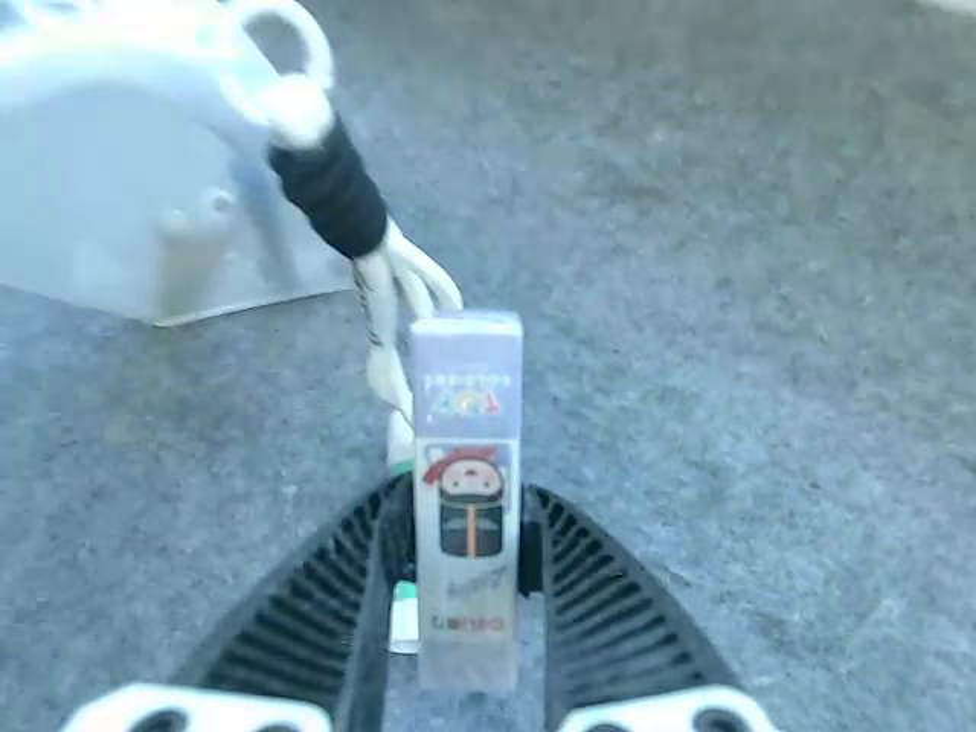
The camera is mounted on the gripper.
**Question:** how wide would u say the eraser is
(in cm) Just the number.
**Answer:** 1.7

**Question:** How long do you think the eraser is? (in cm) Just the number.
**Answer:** 6.5

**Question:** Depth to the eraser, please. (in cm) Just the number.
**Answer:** 10.9

